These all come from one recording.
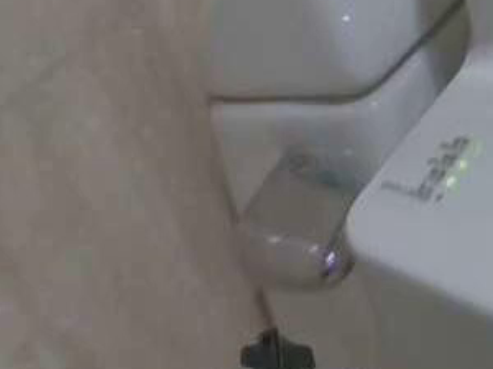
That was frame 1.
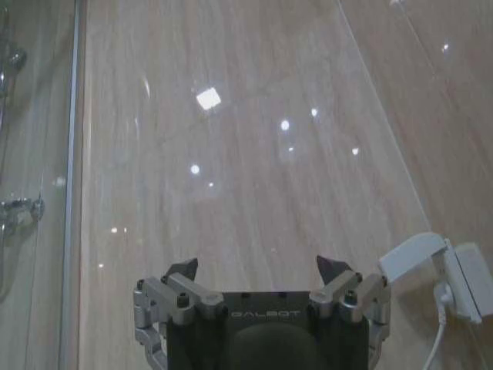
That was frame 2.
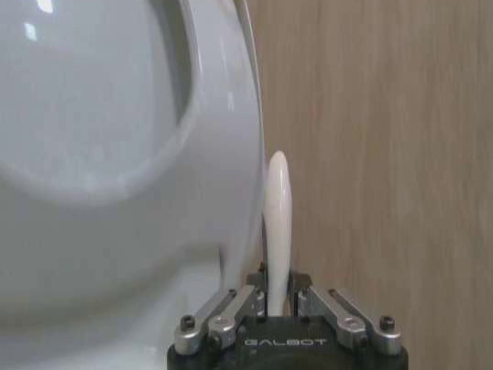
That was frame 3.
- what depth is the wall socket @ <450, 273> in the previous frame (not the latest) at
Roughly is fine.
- About 45 centimetres
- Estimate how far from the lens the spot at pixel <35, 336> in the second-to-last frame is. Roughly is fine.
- About 76 centimetres
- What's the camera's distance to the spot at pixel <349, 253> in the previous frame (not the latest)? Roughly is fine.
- About 57 centimetres
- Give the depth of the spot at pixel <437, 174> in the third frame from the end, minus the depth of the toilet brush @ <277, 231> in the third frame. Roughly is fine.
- 4 centimetres
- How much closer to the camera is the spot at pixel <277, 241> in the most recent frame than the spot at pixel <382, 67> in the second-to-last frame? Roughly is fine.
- 47 centimetres
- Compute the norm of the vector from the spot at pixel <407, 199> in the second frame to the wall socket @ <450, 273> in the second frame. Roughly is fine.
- About 15 centimetres
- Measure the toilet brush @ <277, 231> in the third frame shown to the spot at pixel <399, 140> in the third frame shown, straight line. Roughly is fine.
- About 38 centimetres
